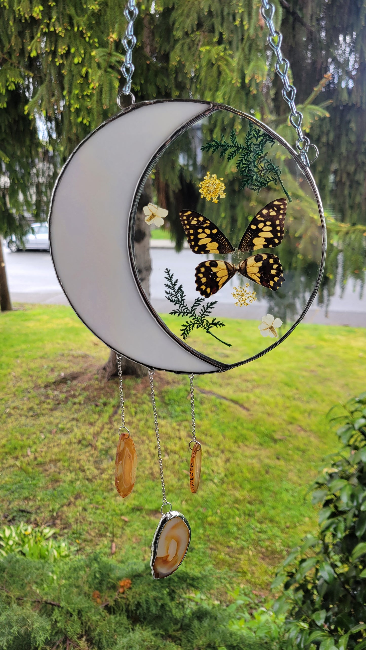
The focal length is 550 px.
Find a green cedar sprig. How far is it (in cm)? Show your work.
Pixel: (249, 159)
Opposite edges: (221, 133), (290, 199)
Span in pixels = √((290 − 221)² + (199 − 133)²) = 95 px
Real span ≈ 6.2 cm
Depth = focal length × real span ÷ span in pixels = 550 × 6.2 ÷ 95 = 35.9 cm
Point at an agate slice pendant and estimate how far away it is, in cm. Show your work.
Pixel: (169, 544)
Opposite edges: (159, 577), (179, 512)
Span in pixels = √((179 − 159)² + (577 − 512)²) = 68 px
Real span ≈ 5.6 cm
Depth = focal length × real span ÷ span in pixels = 550 × 5.6 ÷ 68 = 45.3 cm
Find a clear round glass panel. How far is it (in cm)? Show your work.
Pixel: (230, 203)
Opposite edges: (223, 108), (236, 363)
Span in pixels = √((236 − 223)² + (363 − 108)²) = 255 px
Real span ≈ 17.3 cm
Depth = focal length × real span ÷ span in pixels = 550 × 17.3 ÷ 255 = 37.3 cm
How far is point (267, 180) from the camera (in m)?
0.359
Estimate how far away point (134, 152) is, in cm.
35.9
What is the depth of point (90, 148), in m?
0.361
